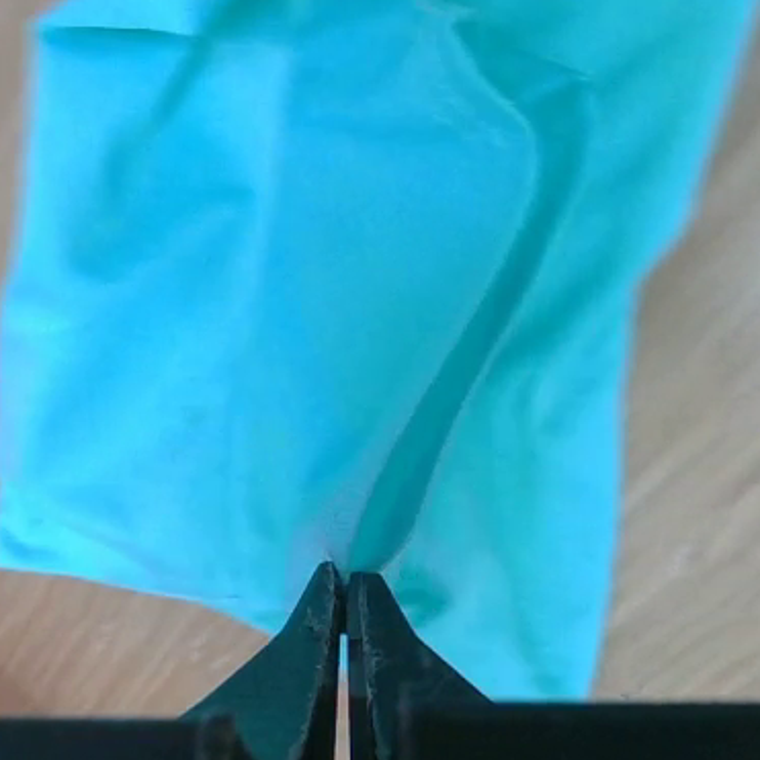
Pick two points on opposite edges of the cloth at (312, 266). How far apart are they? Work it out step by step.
Physical size ≈ 17.0 cm
Edges: (23, 196), (628, 344)
Size in the image = √((628 − 23)² + (344 − 196)²) = 623 px
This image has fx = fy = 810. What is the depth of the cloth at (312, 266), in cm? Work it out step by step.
Depth = focal length × physical size ÷ size in the image = 810 × 17.0 ÷ 623 = 22.1 cm
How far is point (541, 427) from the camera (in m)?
0.212
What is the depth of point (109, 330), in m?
0.239
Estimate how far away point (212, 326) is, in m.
0.232
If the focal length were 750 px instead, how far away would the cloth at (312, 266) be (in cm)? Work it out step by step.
Depth = focal length × physical size ÷ size in the image = 750 × 17.0 ÷ 623 = 20.5 cm
